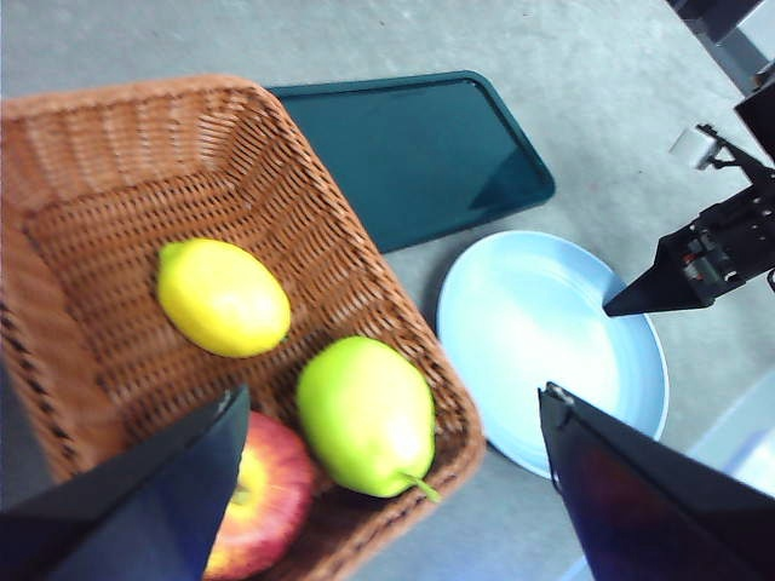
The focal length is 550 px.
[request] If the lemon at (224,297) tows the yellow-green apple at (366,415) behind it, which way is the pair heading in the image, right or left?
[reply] Left.
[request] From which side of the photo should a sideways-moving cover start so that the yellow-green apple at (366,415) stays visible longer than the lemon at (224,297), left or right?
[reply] Left.
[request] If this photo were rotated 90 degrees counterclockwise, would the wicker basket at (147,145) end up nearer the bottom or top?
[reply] Bottom.
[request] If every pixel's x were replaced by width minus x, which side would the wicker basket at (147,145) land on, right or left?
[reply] Right.
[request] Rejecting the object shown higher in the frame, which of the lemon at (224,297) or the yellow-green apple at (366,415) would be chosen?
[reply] The yellow-green apple.
